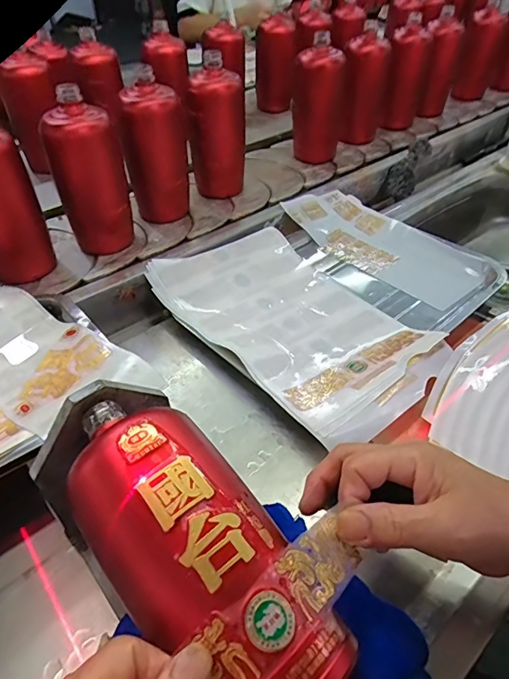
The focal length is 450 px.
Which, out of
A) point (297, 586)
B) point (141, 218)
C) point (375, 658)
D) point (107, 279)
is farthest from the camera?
point (141, 218)

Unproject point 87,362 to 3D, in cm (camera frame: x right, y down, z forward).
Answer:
(-14.8, 2.0, 39.7)

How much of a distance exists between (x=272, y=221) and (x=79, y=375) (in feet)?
1.251

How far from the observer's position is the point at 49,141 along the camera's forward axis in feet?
1.662

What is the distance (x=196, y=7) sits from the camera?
158.9 cm

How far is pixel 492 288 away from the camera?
53.0 centimetres

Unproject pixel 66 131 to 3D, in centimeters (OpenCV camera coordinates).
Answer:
(-21.1, -23.2, 50.0)

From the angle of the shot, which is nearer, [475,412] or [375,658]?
[375,658]

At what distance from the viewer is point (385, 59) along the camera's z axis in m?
0.832

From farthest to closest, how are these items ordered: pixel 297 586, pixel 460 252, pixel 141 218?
1. pixel 141 218
2. pixel 460 252
3. pixel 297 586

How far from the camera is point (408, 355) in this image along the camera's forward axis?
0.444m

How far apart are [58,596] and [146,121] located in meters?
0.528

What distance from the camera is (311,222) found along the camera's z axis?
2.177ft

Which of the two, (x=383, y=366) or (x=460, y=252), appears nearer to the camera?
(x=383, y=366)

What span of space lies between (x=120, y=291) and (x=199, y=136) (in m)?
0.285

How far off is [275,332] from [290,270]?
12.3 cm

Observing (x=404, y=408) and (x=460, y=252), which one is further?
(x=460, y=252)

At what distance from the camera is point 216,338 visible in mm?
475

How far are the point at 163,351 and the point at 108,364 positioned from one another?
12.2 cm

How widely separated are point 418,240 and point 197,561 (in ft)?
1.771

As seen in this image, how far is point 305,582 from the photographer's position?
215 mm

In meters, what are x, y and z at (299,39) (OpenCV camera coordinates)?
(0.102, -0.684, 1.020)

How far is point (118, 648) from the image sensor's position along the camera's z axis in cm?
18.8
